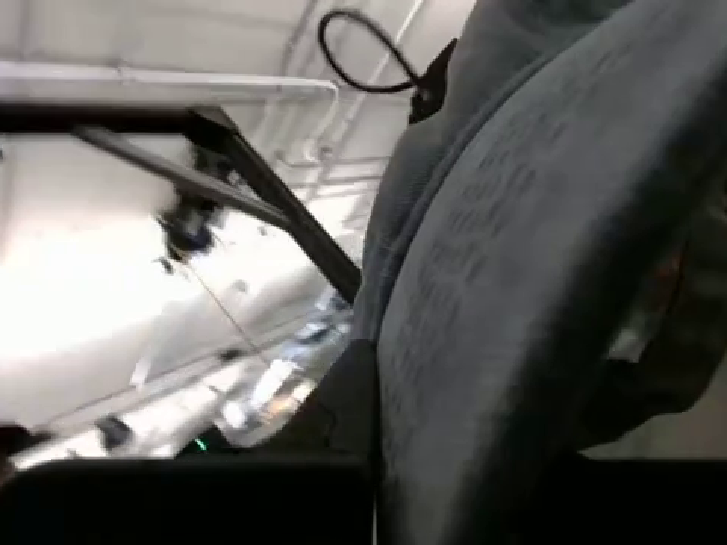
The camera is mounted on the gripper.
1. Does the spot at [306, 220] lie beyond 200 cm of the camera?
No
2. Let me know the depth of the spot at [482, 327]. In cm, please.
6.9 cm
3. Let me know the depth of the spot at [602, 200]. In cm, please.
6.2 cm
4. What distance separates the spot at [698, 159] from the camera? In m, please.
0.059 m
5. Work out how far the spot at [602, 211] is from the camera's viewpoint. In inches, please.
2.4 in
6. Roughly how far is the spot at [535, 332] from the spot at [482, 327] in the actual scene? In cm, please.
0.9 cm
